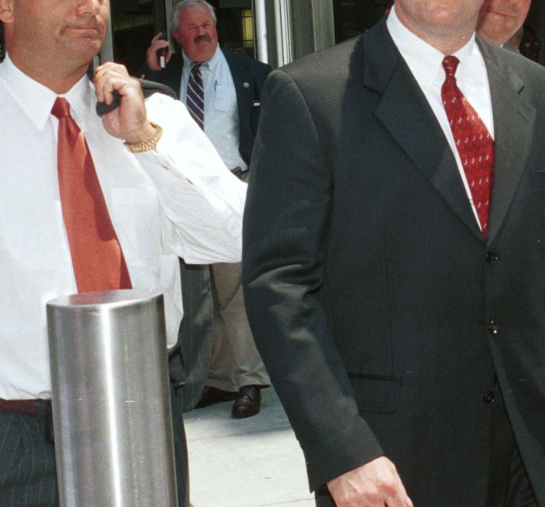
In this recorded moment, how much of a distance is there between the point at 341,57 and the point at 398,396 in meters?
0.63

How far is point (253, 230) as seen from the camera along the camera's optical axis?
7.46 feet

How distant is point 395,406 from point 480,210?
1.27 feet

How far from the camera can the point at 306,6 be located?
32.1 feet

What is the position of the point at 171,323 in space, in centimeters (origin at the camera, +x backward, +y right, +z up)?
(-250, -20, -14)

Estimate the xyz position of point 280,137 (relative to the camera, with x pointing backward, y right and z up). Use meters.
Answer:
(-2.27, 0.01, 0.21)

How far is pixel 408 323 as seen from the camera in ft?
7.39

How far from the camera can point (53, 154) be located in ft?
7.87

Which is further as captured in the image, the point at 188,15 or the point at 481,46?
the point at 188,15

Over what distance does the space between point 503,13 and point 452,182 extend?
942 mm

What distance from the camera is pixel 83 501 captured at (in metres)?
1.65

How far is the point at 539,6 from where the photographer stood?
37.0ft

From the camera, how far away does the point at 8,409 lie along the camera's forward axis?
2.30 m

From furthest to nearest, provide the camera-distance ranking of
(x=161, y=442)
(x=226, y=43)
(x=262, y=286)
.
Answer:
(x=226, y=43), (x=262, y=286), (x=161, y=442)

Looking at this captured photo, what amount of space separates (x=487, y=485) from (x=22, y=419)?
85 centimetres

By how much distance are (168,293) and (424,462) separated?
2.03ft

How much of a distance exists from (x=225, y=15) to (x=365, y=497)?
7.96 m

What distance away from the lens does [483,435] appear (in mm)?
2322

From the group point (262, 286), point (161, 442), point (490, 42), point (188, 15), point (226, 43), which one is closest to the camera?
point (161, 442)

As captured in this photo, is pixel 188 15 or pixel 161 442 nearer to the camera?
pixel 161 442

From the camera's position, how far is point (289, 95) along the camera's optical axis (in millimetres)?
2278

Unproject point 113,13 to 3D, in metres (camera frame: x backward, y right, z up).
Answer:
(-9.61, -1.20, 1.81)

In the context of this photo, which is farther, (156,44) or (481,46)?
(156,44)
